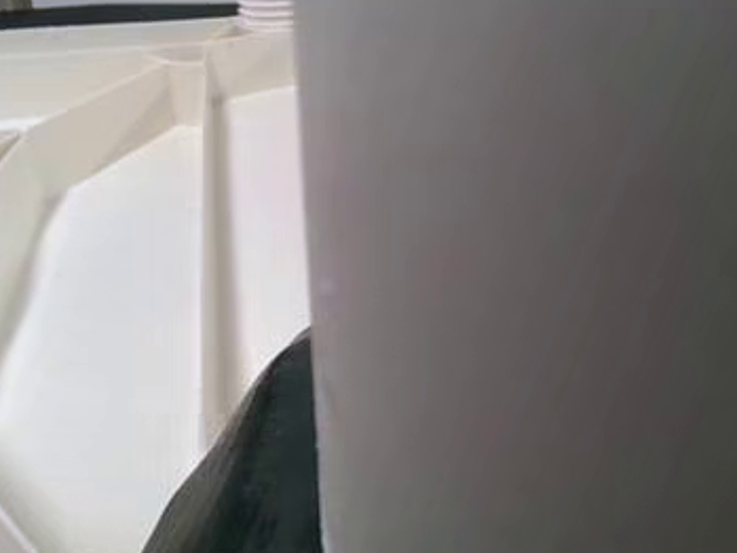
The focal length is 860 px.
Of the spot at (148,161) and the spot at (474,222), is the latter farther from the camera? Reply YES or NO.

NO.

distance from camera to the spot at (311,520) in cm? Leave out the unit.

6.5

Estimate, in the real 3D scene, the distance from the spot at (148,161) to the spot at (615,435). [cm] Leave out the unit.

34.0

